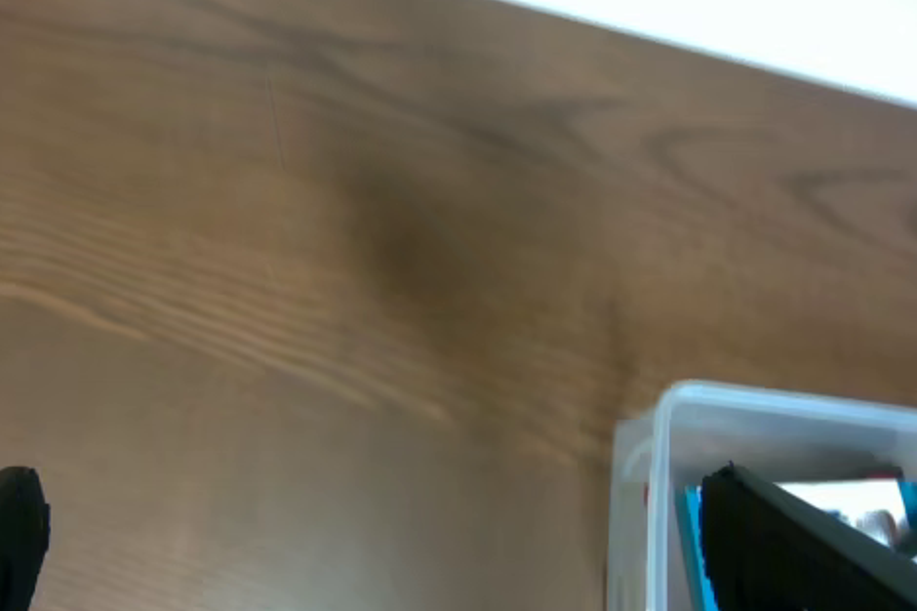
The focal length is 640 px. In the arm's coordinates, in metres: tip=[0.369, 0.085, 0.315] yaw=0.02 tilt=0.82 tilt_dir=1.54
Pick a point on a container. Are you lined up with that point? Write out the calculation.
Container: at (804, 438)
Where the gripper would land if it went straight down: (361, 505)
Gap right in the picture ≈ 0.273 m
Gap up in the picture ≈ 0.041 m
Picture right, in the arm's axes = (cos(yaw), sin(yaw)) = (cos(0.02), sin(0.02)) = (1.000, 0.020)
Picture up, in the arm's axes = (-sin(yaw), cos(yaw)) = (-0.020, 1.000)
Move = gap right * picture right + gap up * picture up = 0.273 * (1.000, 0.020) + 0.041 * (-0.020, 1.000) = (0.272, 0.046) m
Target = tip + move = (0.369, 0.085) + (0.272, 0.046) = (0.641, 0.131) m
Distance to move = sqrt(0.272^2 + 0.046^2) = 0.276 m
Lined up (within 0.02 m)? 0.276 >= 0.02, so no
